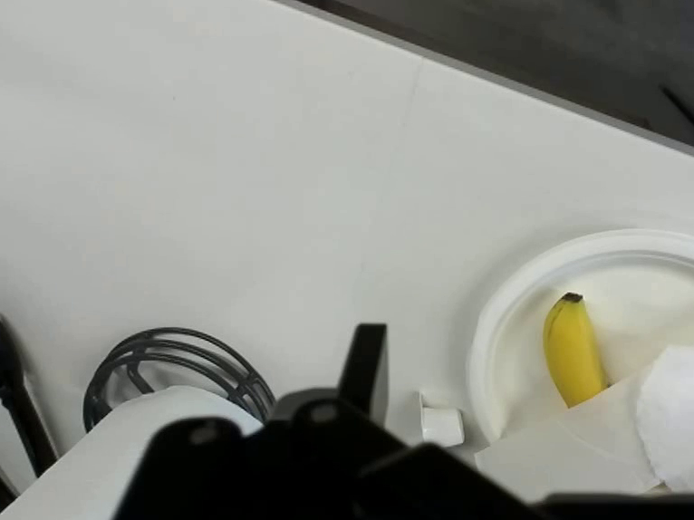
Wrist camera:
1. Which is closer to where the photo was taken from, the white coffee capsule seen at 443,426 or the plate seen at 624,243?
the plate
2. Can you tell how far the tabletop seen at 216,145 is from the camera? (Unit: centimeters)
47 centimeters
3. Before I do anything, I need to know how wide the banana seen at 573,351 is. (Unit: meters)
0.03 meters
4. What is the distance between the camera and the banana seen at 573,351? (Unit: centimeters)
45 centimeters
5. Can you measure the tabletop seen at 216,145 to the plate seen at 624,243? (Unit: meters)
0.29 meters
